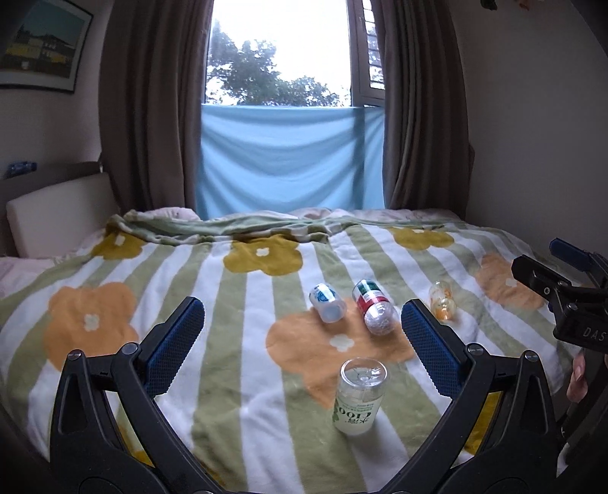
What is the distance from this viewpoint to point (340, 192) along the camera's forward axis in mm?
1254

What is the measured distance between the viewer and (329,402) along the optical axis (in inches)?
10.90

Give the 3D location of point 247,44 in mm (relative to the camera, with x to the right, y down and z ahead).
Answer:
(-313, -1088, 963)

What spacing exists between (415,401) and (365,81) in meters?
1.399

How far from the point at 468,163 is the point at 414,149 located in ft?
1.038

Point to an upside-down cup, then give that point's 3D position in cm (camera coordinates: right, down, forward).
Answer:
[360, 397], at (6.3, 17.7, 20.7)

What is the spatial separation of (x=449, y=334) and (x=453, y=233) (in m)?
0.834

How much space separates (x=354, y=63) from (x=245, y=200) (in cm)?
99.4

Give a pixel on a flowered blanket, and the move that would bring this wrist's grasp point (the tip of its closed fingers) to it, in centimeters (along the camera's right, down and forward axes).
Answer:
[228, 327], offset (-15.1, 14.8, 30.0)

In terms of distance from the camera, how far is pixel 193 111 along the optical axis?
35.61 inches

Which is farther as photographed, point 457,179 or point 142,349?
point 457,179

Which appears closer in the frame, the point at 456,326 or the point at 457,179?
the point at 456,326

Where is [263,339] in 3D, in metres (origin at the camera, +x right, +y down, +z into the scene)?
(-0.075, 0.193, 0.404)

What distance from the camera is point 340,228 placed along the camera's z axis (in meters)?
0.839

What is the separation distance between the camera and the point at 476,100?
2.489 ft

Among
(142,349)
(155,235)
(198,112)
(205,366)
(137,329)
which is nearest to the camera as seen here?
(142,349)

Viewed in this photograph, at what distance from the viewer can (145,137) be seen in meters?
0.854

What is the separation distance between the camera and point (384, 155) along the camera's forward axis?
3.574ft

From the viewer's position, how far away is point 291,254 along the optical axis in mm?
708
